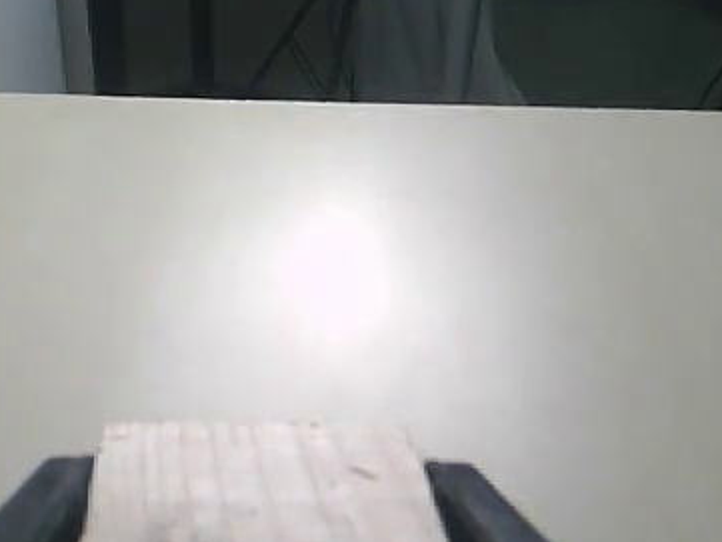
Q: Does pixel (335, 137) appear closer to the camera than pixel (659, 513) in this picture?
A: no
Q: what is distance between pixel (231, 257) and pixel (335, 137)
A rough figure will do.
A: Roughly 8 in in a straight line.
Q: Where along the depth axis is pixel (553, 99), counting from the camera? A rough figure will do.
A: Its depth is about 103 in.
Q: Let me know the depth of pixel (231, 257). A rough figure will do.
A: Looks like 24 in.
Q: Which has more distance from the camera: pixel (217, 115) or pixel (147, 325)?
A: I think pixel (217, 115).
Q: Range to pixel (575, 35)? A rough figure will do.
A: That's 113 in.
